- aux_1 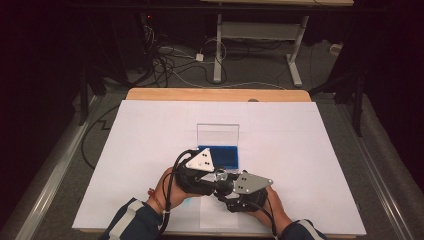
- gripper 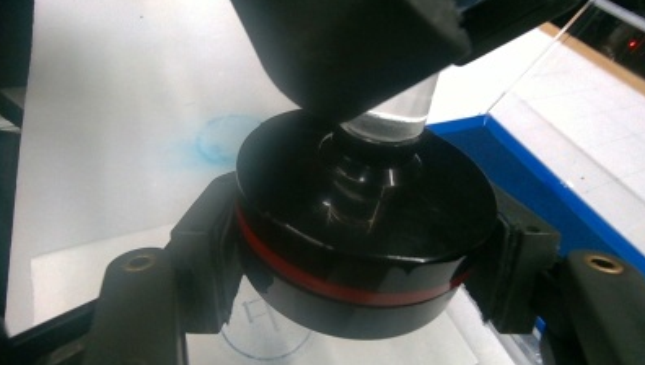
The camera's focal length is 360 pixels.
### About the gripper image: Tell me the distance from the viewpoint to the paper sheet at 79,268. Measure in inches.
Depth: 5.4 in.

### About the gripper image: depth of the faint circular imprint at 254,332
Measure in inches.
5.3 in or so.

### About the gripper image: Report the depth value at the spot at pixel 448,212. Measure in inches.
It's roughly 2.9 in from the lens.

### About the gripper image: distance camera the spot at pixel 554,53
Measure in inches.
Looks like 15.0 in.

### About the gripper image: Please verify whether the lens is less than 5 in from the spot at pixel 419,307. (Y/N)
Y.

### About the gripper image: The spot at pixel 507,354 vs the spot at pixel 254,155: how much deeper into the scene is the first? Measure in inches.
It's 2.6 in farther away.

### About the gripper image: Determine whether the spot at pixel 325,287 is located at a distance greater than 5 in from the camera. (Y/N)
N.

